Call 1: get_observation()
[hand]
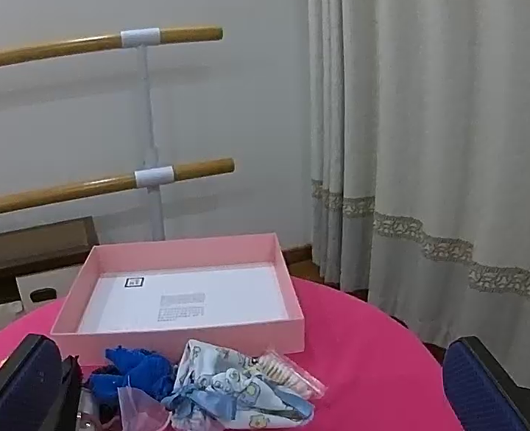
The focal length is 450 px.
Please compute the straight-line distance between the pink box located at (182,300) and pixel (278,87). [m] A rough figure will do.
around 1.5 meters
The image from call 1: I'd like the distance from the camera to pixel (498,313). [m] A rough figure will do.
around 1.2 meters
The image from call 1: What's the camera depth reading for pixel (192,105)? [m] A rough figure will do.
around 1.8 meters
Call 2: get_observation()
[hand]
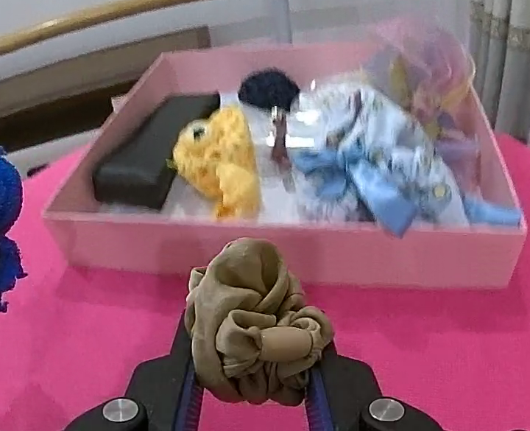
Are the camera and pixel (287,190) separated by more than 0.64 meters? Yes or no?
no
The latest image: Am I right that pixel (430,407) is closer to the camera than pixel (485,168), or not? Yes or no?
yes
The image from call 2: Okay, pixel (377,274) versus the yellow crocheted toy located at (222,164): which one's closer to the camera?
pixel (377,274)
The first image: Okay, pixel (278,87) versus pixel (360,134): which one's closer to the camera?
pixel (360,134)
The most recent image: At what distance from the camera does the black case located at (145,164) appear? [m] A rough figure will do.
around 0.3 meters
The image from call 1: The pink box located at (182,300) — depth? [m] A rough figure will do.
around 0.6 meters
